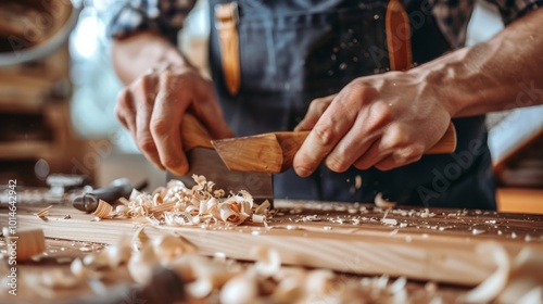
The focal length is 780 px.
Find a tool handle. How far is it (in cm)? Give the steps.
Location: (299, 138)
Edge pixels: (281, 147), (455, 142)
Span in pixels = √((455 - 281)² + (147 - 142)²) = 174 px
Real span ≈ 18.5 cm
Depth = focal length × real span / span in pixels = 780 × 18.5 / 174 = 82.9 cm
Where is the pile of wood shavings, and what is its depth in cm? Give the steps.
Location: (189, 205)
Edge pixels: (98, 207), (267, 205)
Span in pixels = √((267 - 98)² + (207 - 205)²) = 169 px
Real span ≈ 17.5 cm
Depth = focal length × real span / span in pixels = 780 × 17.5 / 169 = 80.8 cm
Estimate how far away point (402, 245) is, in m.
0.66
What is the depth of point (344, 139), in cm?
81.2
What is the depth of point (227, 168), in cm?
85.4
